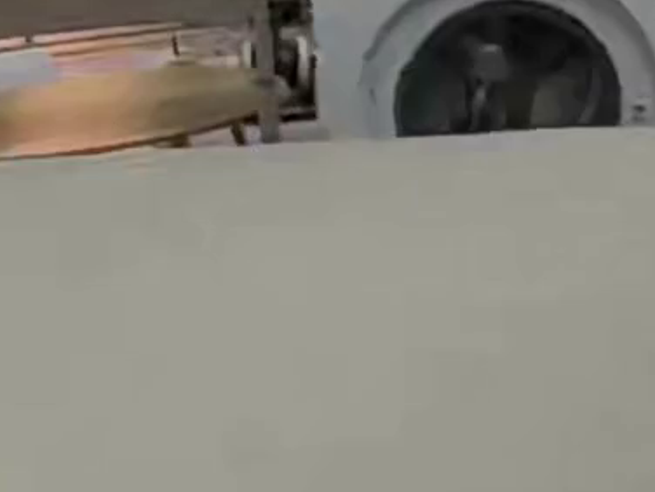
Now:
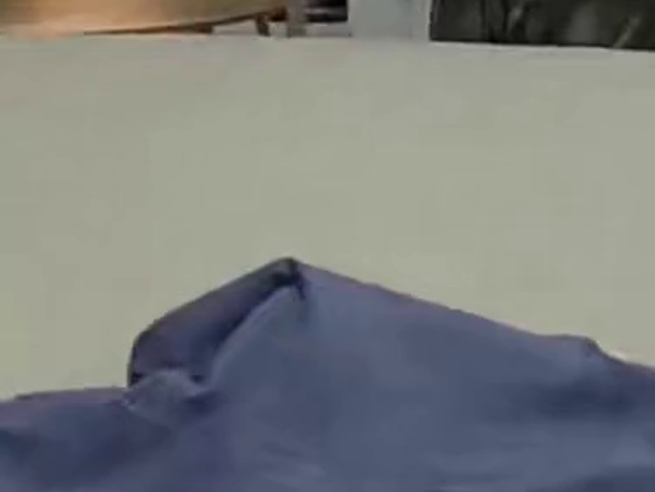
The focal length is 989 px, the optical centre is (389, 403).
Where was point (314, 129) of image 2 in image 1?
[288, 229]
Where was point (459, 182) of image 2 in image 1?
[422, 266]
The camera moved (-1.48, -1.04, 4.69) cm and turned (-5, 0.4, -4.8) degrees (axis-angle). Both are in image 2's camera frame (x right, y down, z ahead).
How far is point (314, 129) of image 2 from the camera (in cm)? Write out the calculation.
In image 1: (288, 229)
Lens distortion: small
Without the rotation = (288, 229) rotated by (5, -0.4, 4.8) degrees = (298, 130)
Disparity in x = 298 − 314 = -16 px
Pixels from centre = 298 − 389 = -91 px
Depth = (focal length × move right − pixels from centre × move ahead) ÷ disparity = (989 × (-1.48) − (-91) × 4.69) ÷ (-16) = (-1463.72 − (-426.79)) ÷ (-16) = -1036.93 ÷ (-16) = 64.8 cm
